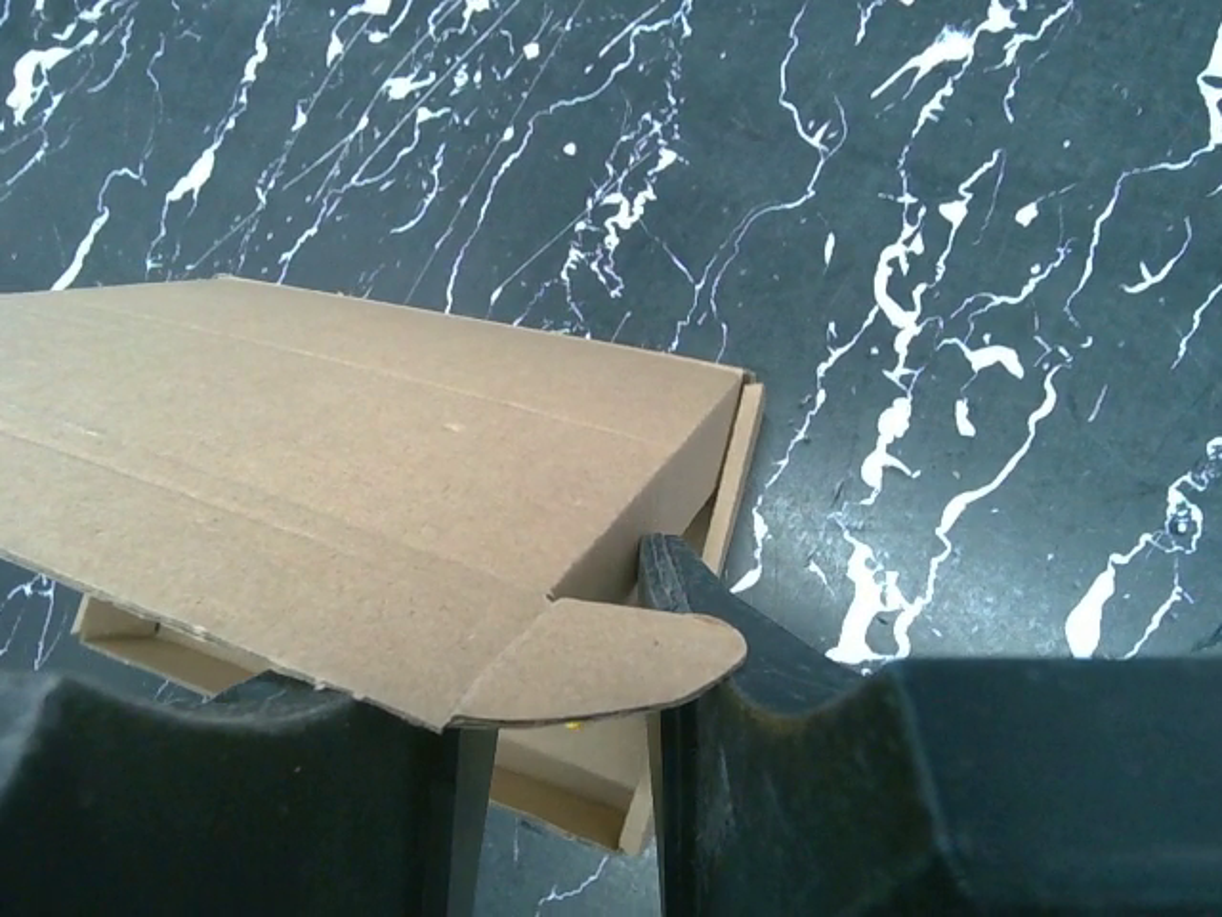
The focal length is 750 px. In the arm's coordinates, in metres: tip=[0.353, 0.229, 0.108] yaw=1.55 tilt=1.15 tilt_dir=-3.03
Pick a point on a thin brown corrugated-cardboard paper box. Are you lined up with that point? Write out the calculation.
Thin brown corrugated-cardboard paper box: pixel (392, 505)
Going straight down, the gripper lands at: (571, 550)
Gap right in the image ≈ -0.015 m
Gap up in the image ≈ 0.003 m
Image right, in the arm's axes = (cos(yaw), sin(yaw)) = (cos(1.55), sin(1.55)) = (0.021, 1.000)
Image up, in the arm's axes = (-sin(yaw), cos(yaw)) = (-1.000, 0.021)
Move = gap right * image right + gap up * image up = -0.015 * (0.021, 1.000) + 0.003 * (-1.000, 0.021) = (-0.003, -0.015) m
New position = tip + move = (0.353, 0.229) + (-0.003, -0.015) = (0.350, 0.214) m
Length of the move = sqrt((-0.003)^2 + (-0.015)^2) = 0.015 m
Lined up (within 0.02 m)? 0.015 < 0.02, so yes
